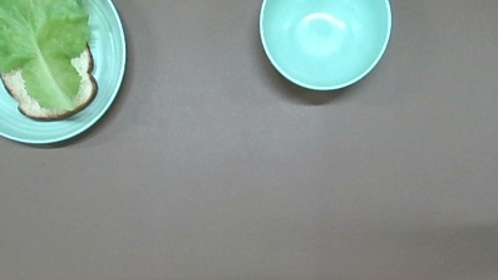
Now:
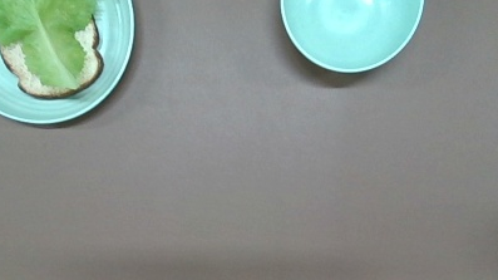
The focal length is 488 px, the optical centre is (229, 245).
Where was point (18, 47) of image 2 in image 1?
[18, 73]
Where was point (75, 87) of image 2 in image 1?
[72, 109]
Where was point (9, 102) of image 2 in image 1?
[9, 124]
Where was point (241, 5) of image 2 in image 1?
[224, 31]
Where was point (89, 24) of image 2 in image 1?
[84, 51]
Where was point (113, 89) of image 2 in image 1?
[107, 111]
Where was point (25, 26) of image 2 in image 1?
[25, 54]
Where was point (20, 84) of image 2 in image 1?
[20, 108]
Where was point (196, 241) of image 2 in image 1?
[187, 252]
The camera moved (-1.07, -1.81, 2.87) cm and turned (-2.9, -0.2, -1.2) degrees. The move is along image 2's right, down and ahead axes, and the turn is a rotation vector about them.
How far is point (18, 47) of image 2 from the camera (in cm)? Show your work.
Match in image 1: (18, 73)
Lens distortion: small
Without the rotation = (18, 73) rotated by (2.9, 0.2, 1.2) degrees = (20, 41)
Parallax in y = 41 - 47 = -6 px, too small to triangulate
Depth ≈ 49.4 cm
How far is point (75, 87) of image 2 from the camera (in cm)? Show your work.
Match in image 1: (72, 109)
Lens distortion: small
Without the rotation = (72, 109) rotated by (2.9, 0.2, 1.2) degrees = (75, 79)
Parallax in y = 79 - 87 = -8 px, too small to triangulate
Depth ≈ 48.9 cm
